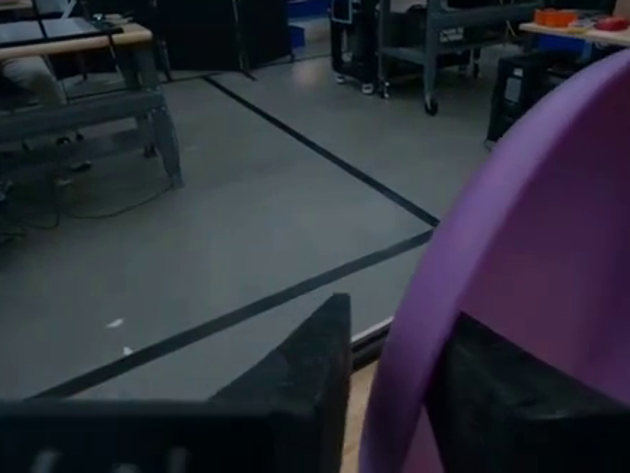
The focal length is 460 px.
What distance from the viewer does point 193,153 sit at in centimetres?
321.4

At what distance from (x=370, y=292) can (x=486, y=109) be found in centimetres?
260.1

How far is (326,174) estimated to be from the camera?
9.387 feet

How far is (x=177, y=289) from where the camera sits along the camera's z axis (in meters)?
1.97

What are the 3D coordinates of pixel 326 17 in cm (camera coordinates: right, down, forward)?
(16.3, -301.6, 631.3)

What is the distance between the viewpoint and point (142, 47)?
7.774 ft

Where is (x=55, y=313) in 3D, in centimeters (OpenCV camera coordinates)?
(-101.8, 30.4, 186.8)

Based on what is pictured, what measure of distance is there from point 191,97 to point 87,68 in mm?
1169

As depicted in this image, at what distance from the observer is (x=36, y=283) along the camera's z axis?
6.665 feet

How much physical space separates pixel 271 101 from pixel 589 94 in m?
4.29

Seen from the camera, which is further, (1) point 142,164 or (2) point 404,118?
(2) point 404,118

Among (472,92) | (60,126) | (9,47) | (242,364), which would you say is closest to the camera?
(242,364)

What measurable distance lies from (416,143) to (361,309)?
1.78 m

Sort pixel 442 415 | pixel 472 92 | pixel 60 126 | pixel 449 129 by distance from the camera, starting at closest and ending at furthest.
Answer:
pixel 442 415, pixel 60 126, pixel 449 129, pixel 472 92

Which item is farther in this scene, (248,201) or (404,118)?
(404,118)

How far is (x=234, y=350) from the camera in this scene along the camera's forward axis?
1.67 metres

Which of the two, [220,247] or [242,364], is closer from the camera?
[242,364]

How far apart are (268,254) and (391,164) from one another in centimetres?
119.0

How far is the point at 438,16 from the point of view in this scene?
347.9 centimetres

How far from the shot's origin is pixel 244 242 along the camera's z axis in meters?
2.26

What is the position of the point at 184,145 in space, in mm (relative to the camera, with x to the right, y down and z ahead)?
(-925, -653, 3349)

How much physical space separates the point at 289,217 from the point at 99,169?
1417 mm

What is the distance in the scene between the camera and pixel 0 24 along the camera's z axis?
2.23 metres
